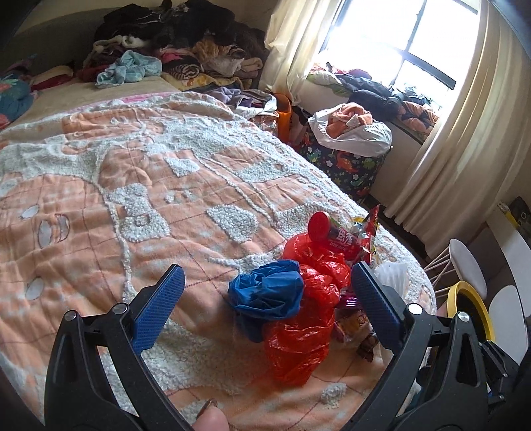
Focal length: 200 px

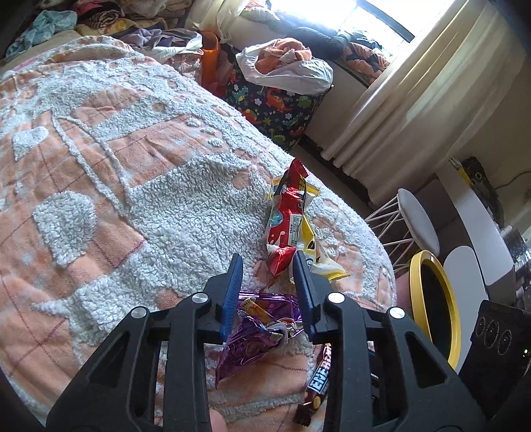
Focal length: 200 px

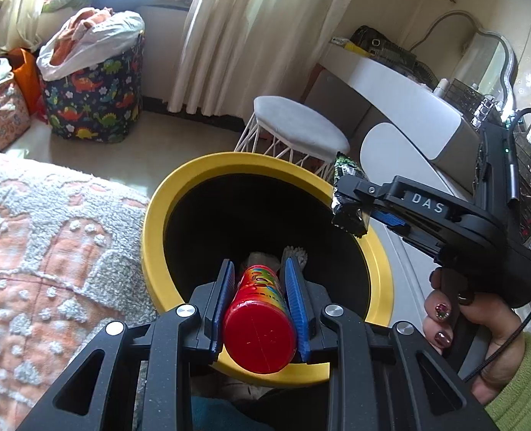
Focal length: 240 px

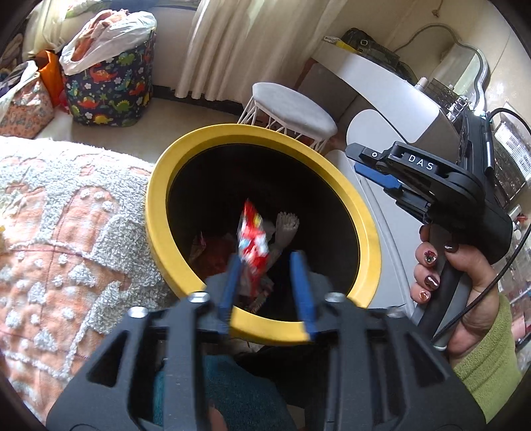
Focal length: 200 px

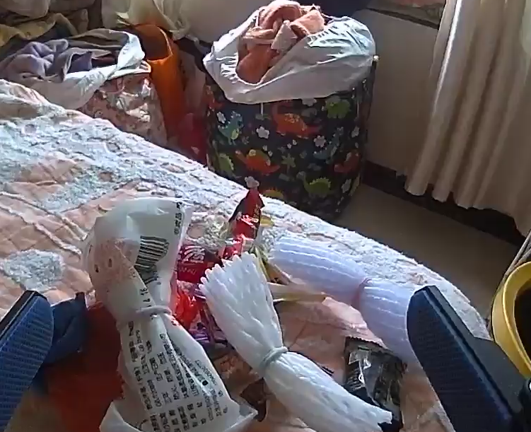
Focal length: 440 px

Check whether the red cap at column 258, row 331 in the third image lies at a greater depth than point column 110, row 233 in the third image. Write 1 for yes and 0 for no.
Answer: 0
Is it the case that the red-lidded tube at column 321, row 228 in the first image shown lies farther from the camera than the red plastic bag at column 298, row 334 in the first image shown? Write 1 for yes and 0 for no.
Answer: 1
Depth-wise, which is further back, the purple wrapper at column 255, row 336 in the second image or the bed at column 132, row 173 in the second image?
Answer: The bed, I'd say.
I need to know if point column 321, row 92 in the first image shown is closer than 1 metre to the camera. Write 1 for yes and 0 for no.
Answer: 0
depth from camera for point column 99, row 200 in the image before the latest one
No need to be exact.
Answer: The depth is 0.14 metres.
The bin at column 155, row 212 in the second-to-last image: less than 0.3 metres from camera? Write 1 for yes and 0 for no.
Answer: 1
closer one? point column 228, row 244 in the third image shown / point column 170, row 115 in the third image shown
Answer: It looks like point column 228, row 244 in the third image shown is nearer.
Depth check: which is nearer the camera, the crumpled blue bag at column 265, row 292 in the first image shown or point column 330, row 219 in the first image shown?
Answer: Going with the crumpled blue bag at column 265, row 292 in the first image shown.
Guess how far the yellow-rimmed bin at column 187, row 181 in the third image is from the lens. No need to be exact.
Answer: I'd estimate 0.23 metres.
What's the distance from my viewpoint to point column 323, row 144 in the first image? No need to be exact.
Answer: It's roughly 1.00 metres from the lens.
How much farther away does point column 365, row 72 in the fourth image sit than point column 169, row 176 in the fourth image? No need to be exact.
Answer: 0.38 metres more distance.
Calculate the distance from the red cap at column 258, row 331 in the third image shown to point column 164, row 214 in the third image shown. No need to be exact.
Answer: About 0.15 metres apart.
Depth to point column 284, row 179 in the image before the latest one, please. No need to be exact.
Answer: Around 0.31 metres.
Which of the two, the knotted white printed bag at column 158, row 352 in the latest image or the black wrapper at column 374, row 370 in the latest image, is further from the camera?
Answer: Farther: the black wrapper
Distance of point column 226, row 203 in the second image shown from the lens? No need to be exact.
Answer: Close to 0.16 metres.
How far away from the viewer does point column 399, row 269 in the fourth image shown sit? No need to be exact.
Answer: Estimated at 0.39 metres.
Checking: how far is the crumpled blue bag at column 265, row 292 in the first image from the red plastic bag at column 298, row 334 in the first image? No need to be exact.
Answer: Approximately 0.04 metres.
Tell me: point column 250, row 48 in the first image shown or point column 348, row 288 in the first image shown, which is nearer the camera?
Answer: Point column 348, row 288 in the first image shown.
